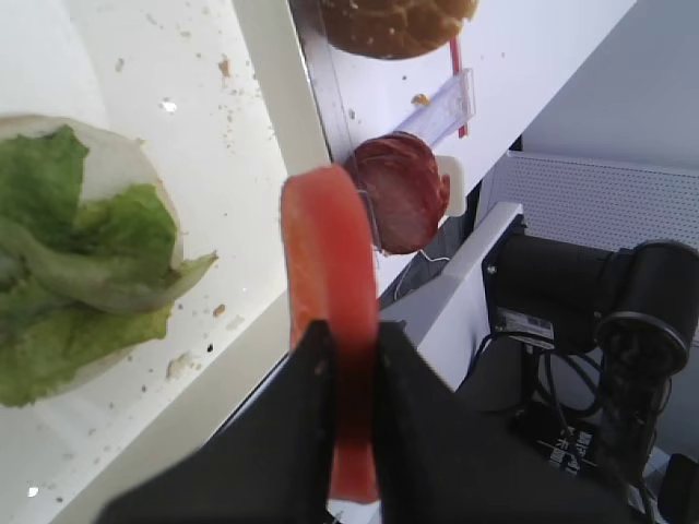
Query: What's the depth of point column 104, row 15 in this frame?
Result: roughly 18.6 centimeters
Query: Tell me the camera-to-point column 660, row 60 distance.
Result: roughly 145.0 centimeters
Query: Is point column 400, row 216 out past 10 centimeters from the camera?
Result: yes
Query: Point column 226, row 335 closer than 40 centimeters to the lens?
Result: yes
